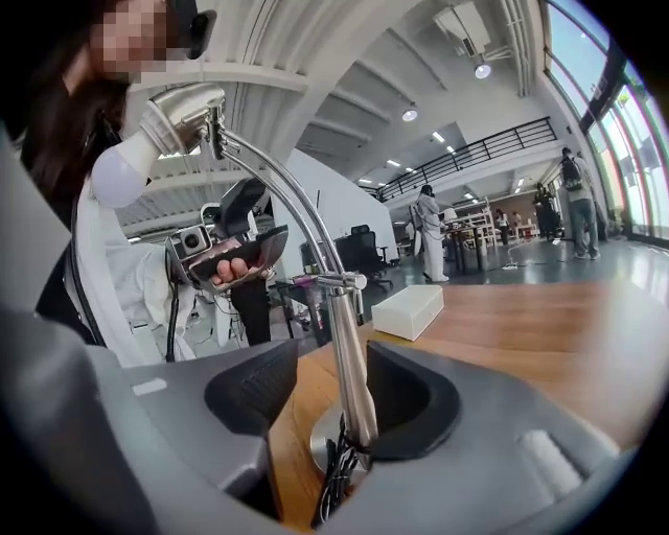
Q1. Which is more close to camera, the white box at [407, 309] or the spot at [384, 138]?
A1. the white box at [407, 309]

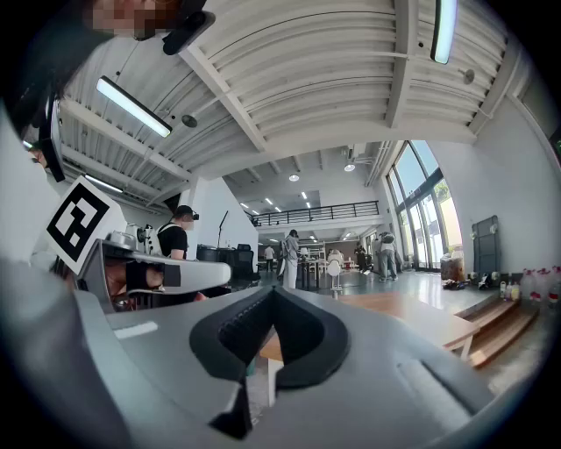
Q2. Which is more close to camera, the spot at [189, 287] or the spot at [210, 256]?
A2. the spot at [189, 287]

